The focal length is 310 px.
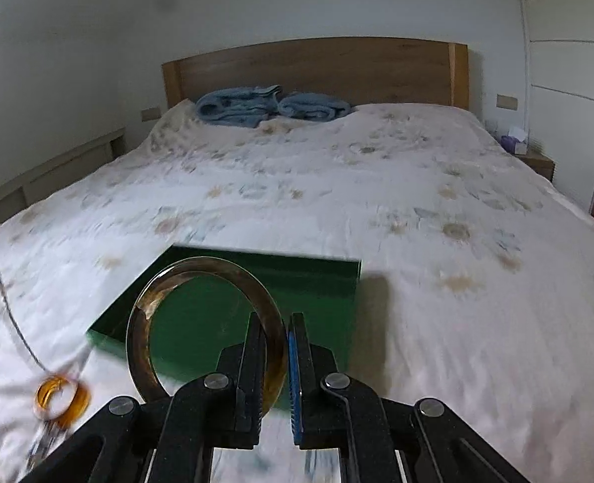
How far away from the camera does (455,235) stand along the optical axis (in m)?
0.49

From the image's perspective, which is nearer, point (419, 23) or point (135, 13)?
point (419, 23)

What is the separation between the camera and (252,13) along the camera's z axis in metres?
1.45

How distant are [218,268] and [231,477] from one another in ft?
0.65

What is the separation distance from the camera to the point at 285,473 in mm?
202

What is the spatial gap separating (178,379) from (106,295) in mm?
227

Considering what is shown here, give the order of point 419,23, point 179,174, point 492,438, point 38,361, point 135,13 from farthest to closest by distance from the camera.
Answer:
point 135,13
point 419,23
point 179,174
point 38,361
point 492,438

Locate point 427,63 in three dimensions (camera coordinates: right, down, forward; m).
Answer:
(0.756, -0.998, 1.415)

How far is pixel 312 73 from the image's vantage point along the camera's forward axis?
1.55 metres

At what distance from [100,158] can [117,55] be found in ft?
2.56

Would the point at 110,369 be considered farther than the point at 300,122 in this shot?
No

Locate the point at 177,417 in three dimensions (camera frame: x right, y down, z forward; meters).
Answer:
(-0.027, 0.041, 0.059)

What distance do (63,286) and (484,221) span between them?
0.81 m

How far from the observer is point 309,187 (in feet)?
2.41

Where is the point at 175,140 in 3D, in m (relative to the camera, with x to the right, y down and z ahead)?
(-0.587, -0.494, 1.358)

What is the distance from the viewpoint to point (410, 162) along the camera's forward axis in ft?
2.83

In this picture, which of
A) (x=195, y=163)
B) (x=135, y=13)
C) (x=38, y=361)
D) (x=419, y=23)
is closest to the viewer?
(x=38, y=361)

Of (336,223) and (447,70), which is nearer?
(336,223)

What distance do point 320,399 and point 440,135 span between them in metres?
1.31

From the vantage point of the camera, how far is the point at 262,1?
1.41 metres

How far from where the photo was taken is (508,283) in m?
0.37

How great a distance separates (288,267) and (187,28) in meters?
1.88

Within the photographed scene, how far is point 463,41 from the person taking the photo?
1343 millimetres
